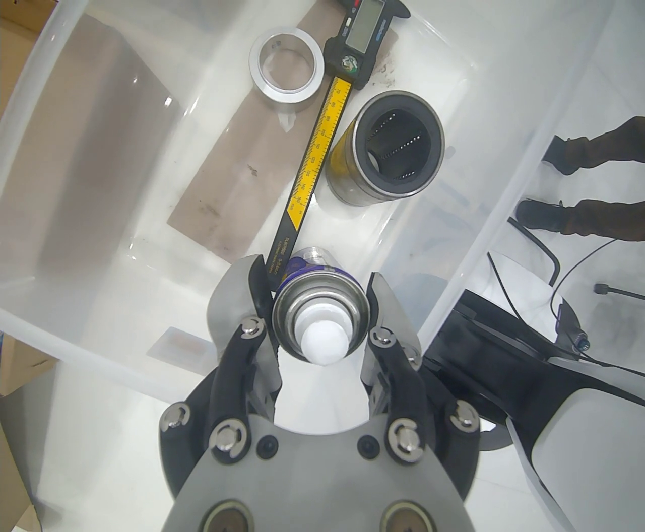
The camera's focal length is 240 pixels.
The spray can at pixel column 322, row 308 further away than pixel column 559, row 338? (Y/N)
N
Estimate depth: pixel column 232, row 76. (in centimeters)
16 centimeters.
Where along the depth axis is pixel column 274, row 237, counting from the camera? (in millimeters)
Roughly 182 millimeters.
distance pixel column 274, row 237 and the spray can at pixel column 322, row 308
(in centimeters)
It comes to 10 centimeters.
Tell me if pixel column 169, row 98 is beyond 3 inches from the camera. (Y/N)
Y
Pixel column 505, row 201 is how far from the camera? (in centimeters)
Approximately 11 centimeters.
